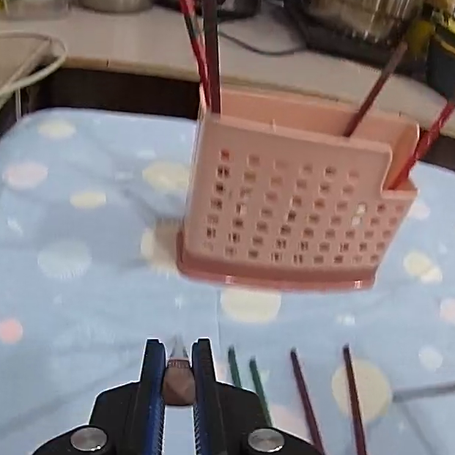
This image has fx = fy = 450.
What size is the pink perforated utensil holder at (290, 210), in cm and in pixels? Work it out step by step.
Real span: about 16.0 cm
Edges: (285, 289), (316, 100)
Span in pixels = sqrt((316 - 285)^2 + (289 - 100)^2) = 192 px
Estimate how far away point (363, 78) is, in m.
0.750
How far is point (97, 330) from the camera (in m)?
0.323
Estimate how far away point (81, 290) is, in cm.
35.0
